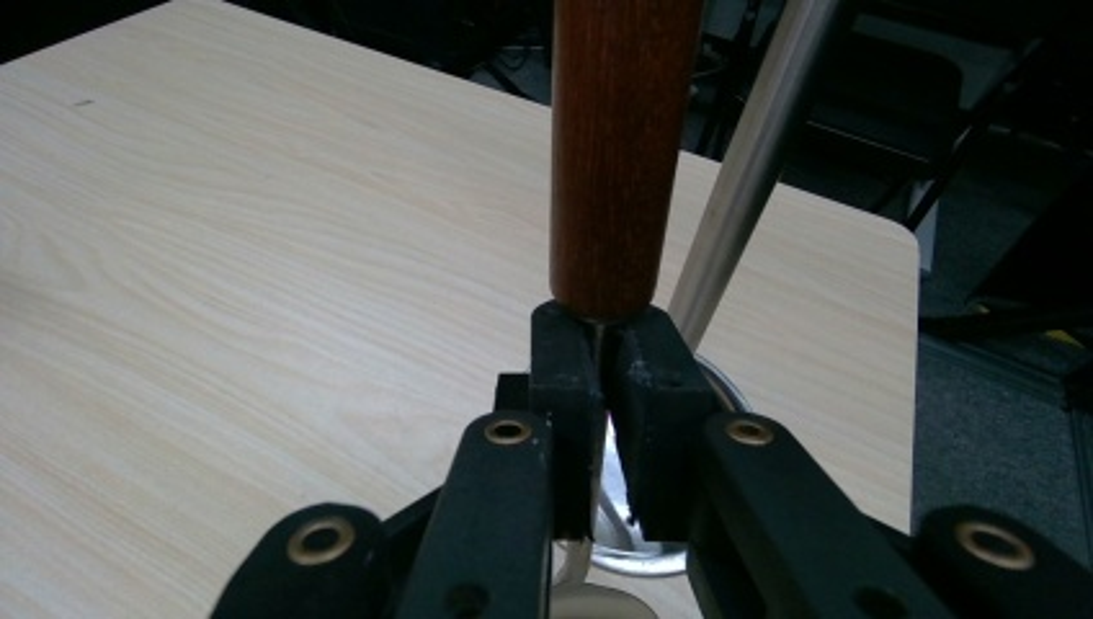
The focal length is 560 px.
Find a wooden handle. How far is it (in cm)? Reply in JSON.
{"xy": [625, 39], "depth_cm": 7.0}
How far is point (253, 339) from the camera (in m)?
0.34
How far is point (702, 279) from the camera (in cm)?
21.0
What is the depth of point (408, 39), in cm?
170.2
